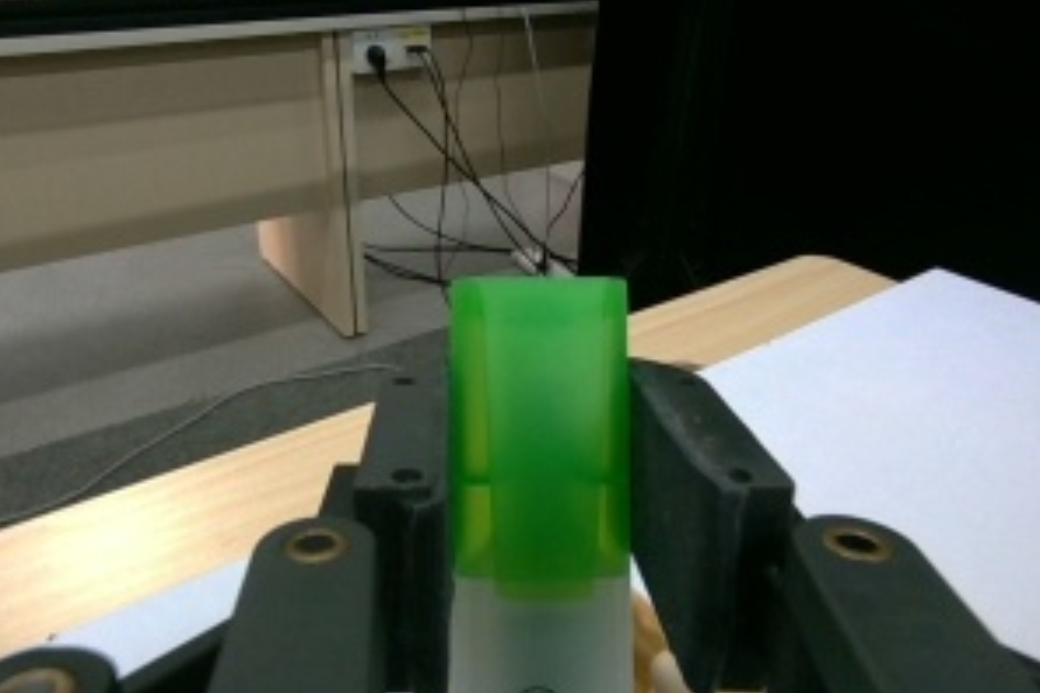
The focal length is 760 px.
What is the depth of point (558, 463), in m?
0.094
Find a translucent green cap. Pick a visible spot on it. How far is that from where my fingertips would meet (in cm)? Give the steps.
Where the fingertips would meet: at (541, 422), depth ≈ 11.4 cm
Translucent green cap: at (541, 379), depth ≈ 9.4 cm
Ahead = object depth - fingertip depth = 9.4 - 11.4 = -2.0 cm
Right of the fingertips ≈ -0.2 cm
Down from the fingertips ≈ -0.6 cm
Distance = √(ahead² + right² + down²) = √((-2.0)² + (-0.2)² + (-0.6)²) = 2.1 cm
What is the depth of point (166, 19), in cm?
108.8
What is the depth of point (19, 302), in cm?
204.1
